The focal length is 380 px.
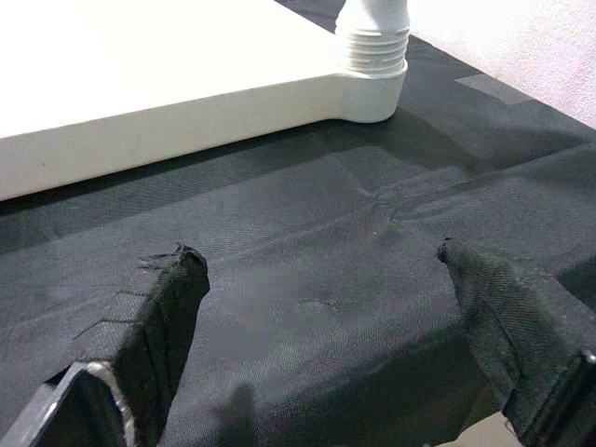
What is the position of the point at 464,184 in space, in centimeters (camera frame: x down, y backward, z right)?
(-2.8, -24.9, 10.9)

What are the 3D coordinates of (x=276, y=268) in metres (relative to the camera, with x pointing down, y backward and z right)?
(0.022, -0.197, -0.012)

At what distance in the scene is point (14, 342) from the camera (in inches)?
6.28

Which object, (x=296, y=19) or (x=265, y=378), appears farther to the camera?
(x=296, y=19)

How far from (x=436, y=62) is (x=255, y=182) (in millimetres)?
293

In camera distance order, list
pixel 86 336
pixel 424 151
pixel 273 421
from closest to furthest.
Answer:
pixel 86 336 < pixel 273 421 < pixel 424 151

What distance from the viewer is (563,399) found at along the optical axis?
0.205 ft

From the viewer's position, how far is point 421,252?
0.679 ft

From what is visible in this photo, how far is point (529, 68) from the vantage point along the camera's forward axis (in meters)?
0.366

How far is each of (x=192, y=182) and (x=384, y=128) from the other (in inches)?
6.08

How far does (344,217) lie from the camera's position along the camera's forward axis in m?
0.225

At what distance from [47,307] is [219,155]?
0.447ft

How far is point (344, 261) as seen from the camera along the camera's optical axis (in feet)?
0.664

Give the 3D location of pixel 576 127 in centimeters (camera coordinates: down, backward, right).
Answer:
(-8.9, -32.9, 24.6)

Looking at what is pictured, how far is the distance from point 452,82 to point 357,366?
1.066 ft

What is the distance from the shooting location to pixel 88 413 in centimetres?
6.1

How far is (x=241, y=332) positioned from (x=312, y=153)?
0.143 meters

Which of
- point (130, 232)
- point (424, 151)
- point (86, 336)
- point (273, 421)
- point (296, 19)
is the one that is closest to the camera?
point (86, 336)

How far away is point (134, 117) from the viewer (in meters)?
0.227

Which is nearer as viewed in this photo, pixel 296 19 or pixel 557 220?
pixel 557 220

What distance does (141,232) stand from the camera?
208 millimetres

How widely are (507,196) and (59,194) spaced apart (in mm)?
280

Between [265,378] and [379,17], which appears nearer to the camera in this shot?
[265,378]
